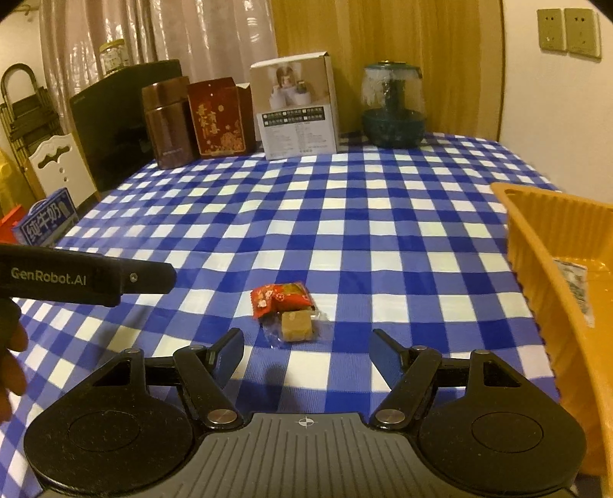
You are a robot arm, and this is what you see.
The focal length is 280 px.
- Estimate depth: the spot at pixel x=278, y=47. (in cm)
- around 47.3 centimetres
- Range to the spot at pixel x=221, y=297? (in cm)
- around 24.5 centimetres
- Could you check if the spot at pixel x=334, y=157 is closer to the camera than 100 centimetres?
- yep
- Tell me the distance between the spot at pixel x=334, y=157 and the spot at pixel x=221, y=297. (in cm)
- around 33.9 centimetres
- If I drew a straight line from the spot at pixel x=278, y=47 to the spot at pixel x=476, y=234, how long would it be? (in cm)
- around 52.7 centimetres
- Tell me the distance from the viewpoint to the spot at pixel x=153, y=240. (in cm)
- around 33.3 centimetres
- Estimate the distance between the camera and the spot at pixel x=476, y=234. (in cm)
- around 27.0 centimetres
- Checking: how far is the spot at pixel x=70, y=217 from my camera right now? (in cm)
- around 70.2 centimetres
